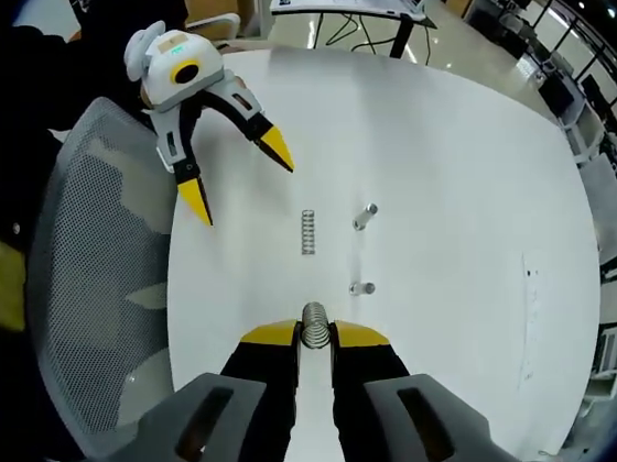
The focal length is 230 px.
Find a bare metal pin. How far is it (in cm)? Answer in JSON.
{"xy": [361, 219], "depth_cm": 26.0}
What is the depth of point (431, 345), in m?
0.244
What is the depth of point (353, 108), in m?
0.349
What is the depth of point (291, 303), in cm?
25.6
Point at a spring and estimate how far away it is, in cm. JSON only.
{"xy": [307, 216], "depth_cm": 28.7}
